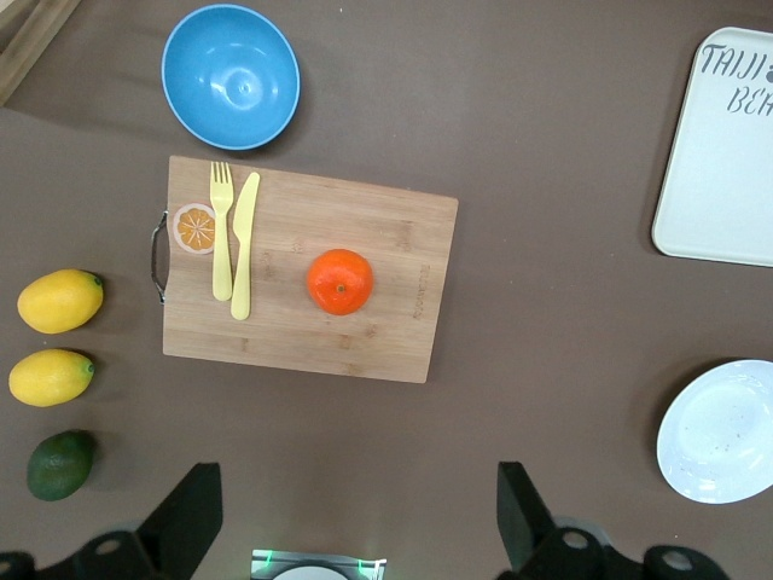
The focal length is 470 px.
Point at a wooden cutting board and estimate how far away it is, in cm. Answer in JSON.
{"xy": [307, 214], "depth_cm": 54.0}
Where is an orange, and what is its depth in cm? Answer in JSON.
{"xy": [339, 278], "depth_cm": 50.6}
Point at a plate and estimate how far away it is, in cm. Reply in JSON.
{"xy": [715, 435], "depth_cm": 67.3}
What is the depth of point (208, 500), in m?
0.140
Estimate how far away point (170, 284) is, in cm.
54.7
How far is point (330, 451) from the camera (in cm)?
63.0
